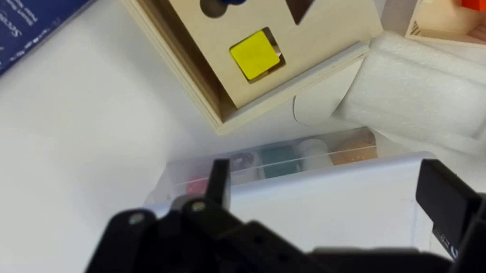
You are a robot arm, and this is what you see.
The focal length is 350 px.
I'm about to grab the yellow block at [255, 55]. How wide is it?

31 mm

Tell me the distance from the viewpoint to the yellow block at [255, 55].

274 mm

